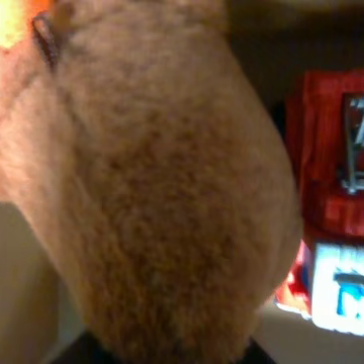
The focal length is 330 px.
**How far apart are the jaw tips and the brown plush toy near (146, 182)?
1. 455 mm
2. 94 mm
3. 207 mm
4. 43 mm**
4. 43 mm

